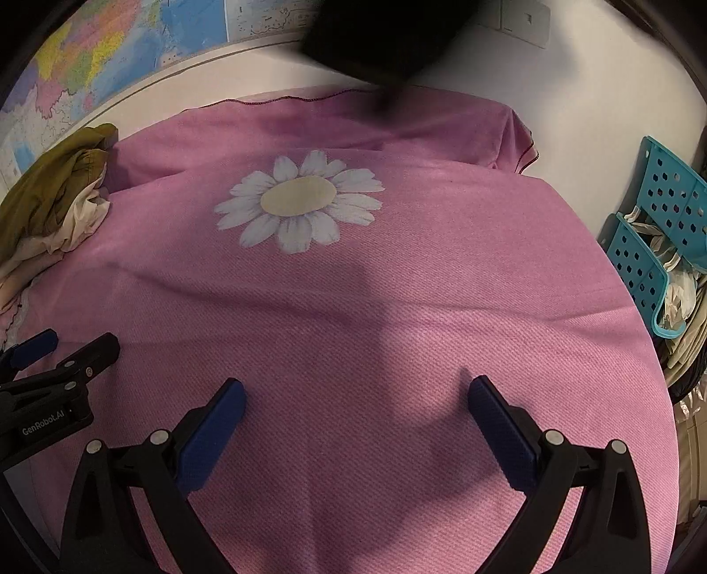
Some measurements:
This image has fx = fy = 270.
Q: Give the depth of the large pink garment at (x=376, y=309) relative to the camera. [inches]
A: 5.1 in
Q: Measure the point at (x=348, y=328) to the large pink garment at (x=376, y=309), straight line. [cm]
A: 1.6 cm
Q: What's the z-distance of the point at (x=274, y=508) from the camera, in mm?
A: 81 mm
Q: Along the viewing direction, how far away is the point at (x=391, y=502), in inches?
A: 3.3 in
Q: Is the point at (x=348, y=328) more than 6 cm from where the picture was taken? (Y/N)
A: Y
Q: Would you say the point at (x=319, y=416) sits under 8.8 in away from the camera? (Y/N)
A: Y
